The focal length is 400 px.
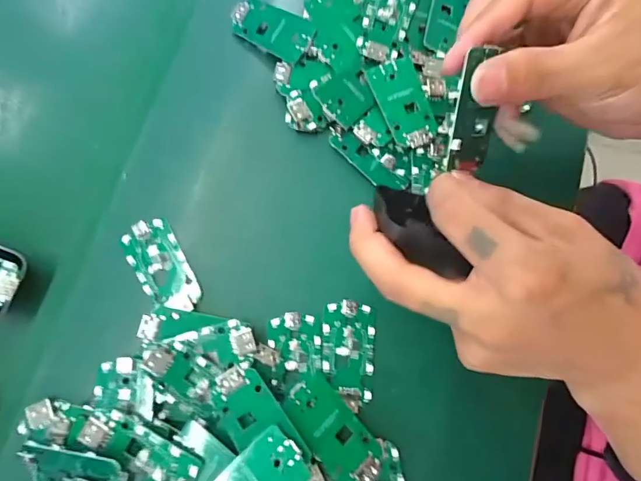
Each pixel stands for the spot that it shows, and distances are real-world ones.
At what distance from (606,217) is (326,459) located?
1.228 feet

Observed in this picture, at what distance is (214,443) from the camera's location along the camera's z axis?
0.218m

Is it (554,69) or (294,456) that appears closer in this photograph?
(554,69)

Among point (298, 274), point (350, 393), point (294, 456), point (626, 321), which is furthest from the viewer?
point (298, 274)

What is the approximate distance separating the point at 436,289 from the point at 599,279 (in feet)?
0.210

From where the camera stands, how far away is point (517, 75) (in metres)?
0.181

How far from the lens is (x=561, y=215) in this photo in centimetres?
18.4

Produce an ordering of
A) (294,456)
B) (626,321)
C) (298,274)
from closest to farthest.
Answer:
(626,321)
(294,456)
(298,274)

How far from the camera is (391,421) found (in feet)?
0.783

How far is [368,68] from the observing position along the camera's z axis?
0.272 metres

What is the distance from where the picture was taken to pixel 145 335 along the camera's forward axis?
0.775 feet

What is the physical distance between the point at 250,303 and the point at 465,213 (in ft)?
0.470

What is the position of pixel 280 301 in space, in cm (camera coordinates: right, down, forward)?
(-2.5, 3.8, 25.3)

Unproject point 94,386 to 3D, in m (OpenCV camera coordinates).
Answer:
(-0.128, 0.083, 0.228)

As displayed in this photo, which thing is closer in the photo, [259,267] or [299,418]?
[299,418]

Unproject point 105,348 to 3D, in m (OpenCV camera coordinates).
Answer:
(-0.133, 0.066, 0.247)

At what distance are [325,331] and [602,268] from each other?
14.6 centimetres

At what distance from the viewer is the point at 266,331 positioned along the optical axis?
245mm

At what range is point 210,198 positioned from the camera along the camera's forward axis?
0.924 ft

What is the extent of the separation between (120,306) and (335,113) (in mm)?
189

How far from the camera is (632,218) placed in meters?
0.355

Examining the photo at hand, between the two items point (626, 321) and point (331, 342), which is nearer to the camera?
point (626, 321)

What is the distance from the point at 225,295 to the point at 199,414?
6.9cm
